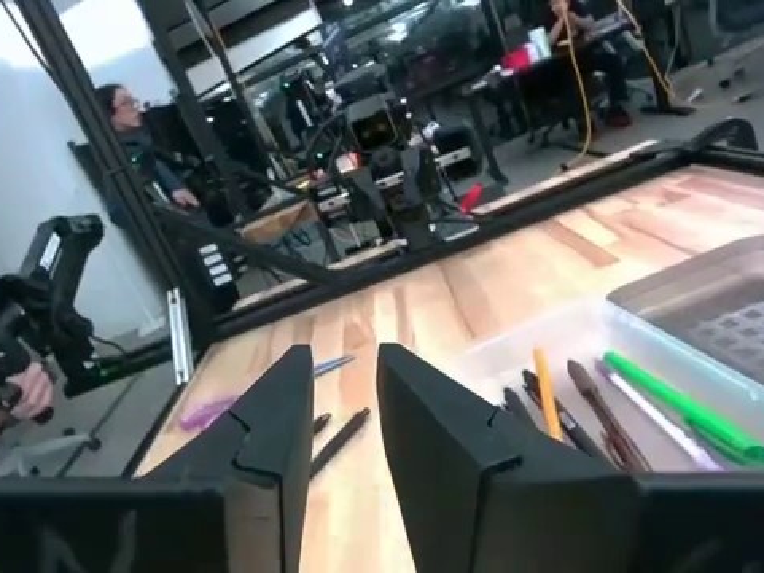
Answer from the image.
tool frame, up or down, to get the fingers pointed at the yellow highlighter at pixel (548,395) down
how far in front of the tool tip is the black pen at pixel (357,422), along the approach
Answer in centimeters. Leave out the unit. 28.0
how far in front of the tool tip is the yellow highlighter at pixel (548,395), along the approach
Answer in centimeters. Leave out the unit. 21.1
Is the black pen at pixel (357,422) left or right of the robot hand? right
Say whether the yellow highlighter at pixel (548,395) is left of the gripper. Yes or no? No
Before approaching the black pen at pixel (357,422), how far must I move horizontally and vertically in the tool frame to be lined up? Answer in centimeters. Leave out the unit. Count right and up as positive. (3.3, -21.1)
